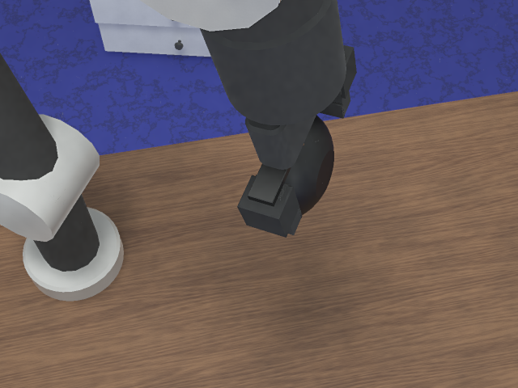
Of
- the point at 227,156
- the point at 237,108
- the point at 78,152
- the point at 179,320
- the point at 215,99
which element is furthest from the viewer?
the point at 215,99

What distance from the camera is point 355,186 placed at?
0.94m

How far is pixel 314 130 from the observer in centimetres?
49.2

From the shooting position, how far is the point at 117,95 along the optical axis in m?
2.18

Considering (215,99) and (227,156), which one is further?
(215,99)

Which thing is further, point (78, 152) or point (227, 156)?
point (227, 156)

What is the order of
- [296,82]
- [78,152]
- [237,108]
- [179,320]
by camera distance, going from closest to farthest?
[296,82] → [237,108] → [78,152] → [179,320]

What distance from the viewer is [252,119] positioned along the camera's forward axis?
15.68 inches

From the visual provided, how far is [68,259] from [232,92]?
0.48m

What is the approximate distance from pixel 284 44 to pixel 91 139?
6.014 ft

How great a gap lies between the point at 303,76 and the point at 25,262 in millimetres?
583

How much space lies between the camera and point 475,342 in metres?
0.82

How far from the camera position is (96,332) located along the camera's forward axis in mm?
824

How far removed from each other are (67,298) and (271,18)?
603 millimetres

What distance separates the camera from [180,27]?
211.8cm

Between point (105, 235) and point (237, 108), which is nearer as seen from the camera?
point (237, 108)

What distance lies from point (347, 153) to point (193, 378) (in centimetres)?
37.4

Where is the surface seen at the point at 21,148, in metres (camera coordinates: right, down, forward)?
(-0.219, -0.042, 0.638)

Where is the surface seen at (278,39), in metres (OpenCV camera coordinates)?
(0.009, -0.075, 0.334)

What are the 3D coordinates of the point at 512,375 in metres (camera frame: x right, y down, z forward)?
(0.293, 0.210, 0.800)

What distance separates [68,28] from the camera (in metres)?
2.33

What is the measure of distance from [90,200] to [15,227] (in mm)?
207

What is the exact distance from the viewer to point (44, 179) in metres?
0.67
